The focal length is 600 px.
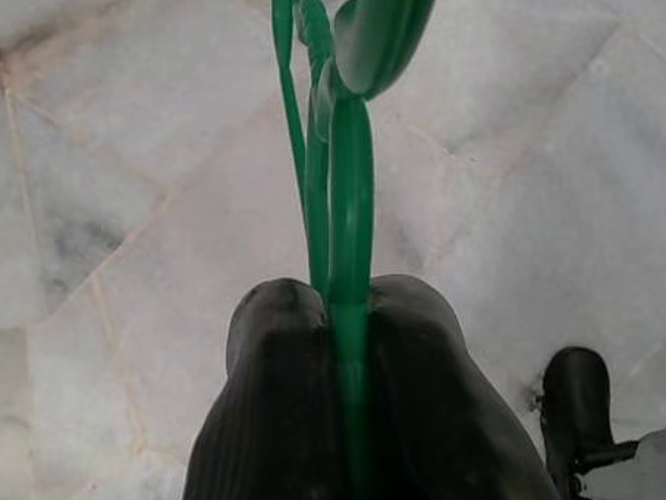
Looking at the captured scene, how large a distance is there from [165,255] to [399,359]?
623 millimetres

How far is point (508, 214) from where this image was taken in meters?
0.684

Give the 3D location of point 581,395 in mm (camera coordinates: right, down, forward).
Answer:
(262, 154, 642)

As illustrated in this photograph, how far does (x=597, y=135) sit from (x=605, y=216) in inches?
3.65

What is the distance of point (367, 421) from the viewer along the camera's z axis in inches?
2.65

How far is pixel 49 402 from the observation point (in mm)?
647

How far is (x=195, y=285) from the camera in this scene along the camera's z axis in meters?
0.662

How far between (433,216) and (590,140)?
201mm

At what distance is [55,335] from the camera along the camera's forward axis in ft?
2.133

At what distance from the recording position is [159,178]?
0.665 metres

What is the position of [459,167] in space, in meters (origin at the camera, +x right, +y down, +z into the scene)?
(0.142, -0.093, 0.683)

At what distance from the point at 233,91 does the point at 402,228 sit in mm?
247

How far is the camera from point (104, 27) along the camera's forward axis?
672 mm

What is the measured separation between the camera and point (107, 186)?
66.2cm

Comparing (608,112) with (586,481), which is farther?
(608,112)

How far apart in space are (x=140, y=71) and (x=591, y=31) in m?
0.522

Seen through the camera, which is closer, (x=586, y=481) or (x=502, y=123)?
(x=586, y=481)

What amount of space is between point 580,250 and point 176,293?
458 millimetres

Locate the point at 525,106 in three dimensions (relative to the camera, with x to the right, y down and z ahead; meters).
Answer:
(0.218, -0.164, 0.693)

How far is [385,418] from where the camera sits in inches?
2.61
